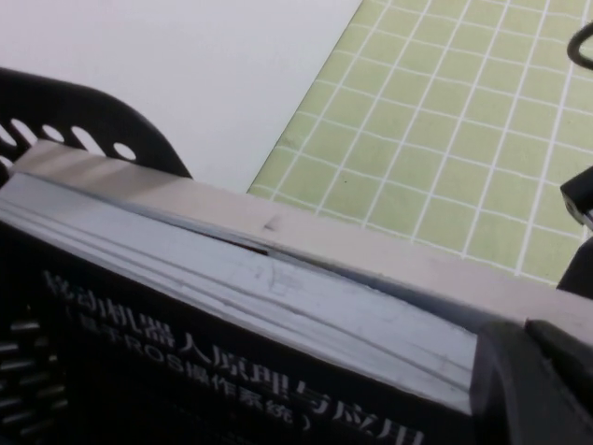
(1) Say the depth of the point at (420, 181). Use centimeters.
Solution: About 49.3cm from the camera.
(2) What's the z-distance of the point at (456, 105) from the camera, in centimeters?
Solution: About 54.8cm from the camera.
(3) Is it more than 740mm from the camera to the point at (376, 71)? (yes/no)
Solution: no
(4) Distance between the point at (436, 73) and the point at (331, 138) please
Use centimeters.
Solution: That's roughly 13.9cm.
